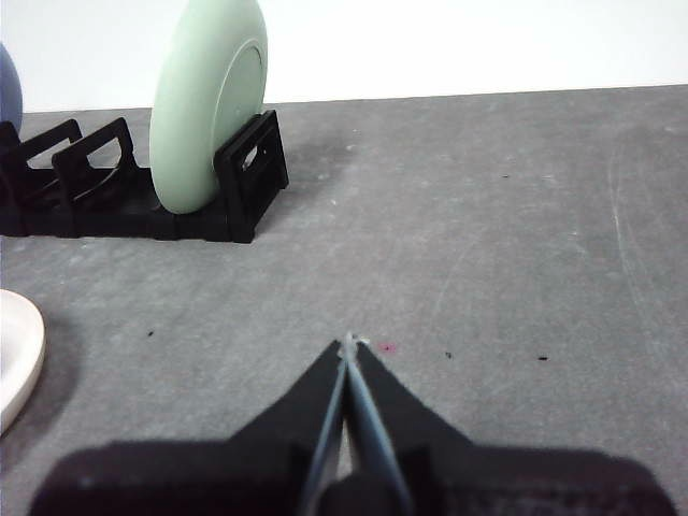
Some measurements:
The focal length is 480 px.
the spot at <113, 105> distance to camera: 31 in.
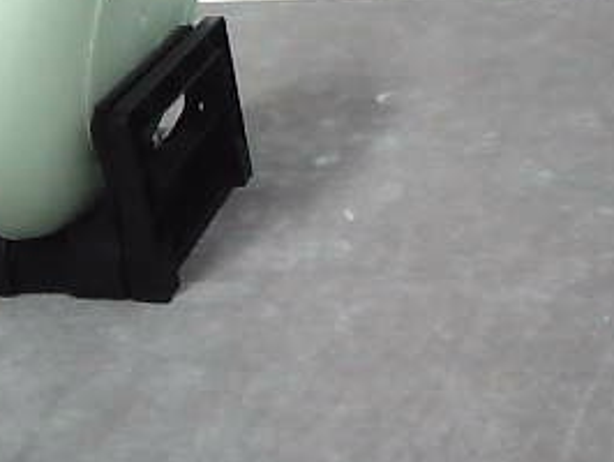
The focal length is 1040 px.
the spot at <121, 114> distance to camera: 15 in.
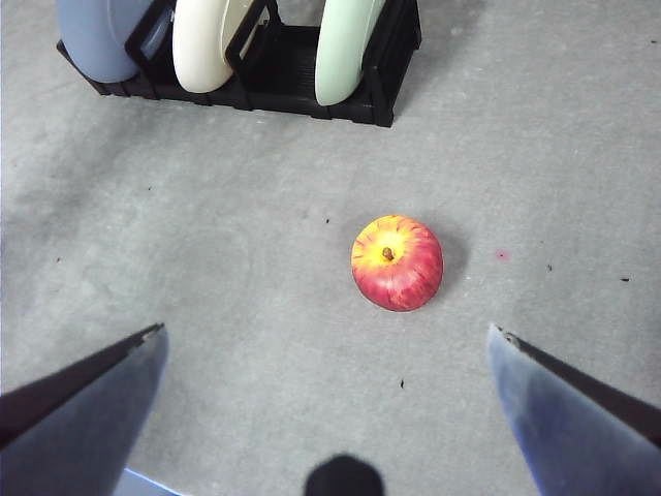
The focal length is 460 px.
the spot at <242, 477> distance to camera: 14 in.
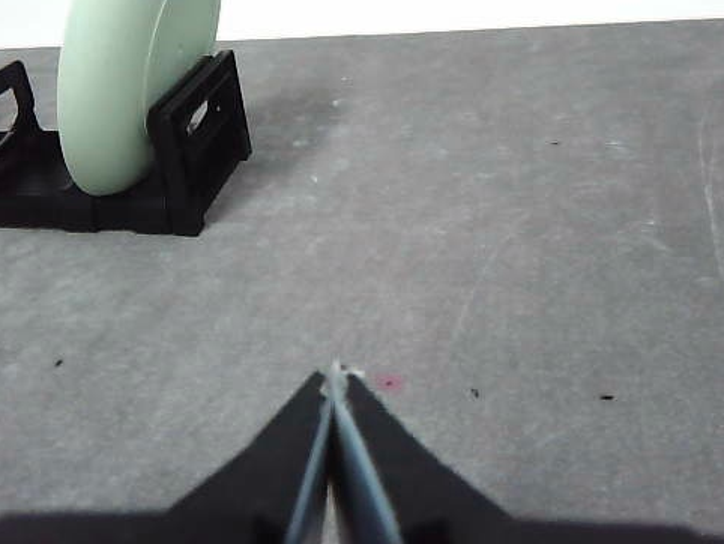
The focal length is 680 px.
the spot at <640, 262> distance to camera: 14 in.
